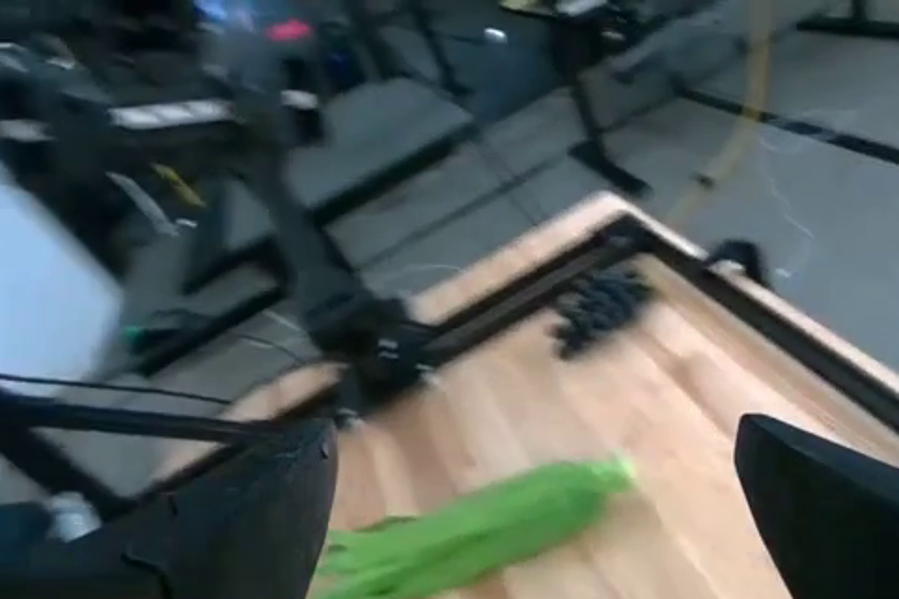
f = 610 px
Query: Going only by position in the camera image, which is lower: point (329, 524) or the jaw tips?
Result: point (329, 524)
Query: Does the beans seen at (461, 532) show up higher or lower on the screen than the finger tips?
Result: lower
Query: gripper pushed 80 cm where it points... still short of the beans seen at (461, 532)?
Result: no
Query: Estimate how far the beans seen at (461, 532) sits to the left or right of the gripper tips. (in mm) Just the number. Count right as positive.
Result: -35
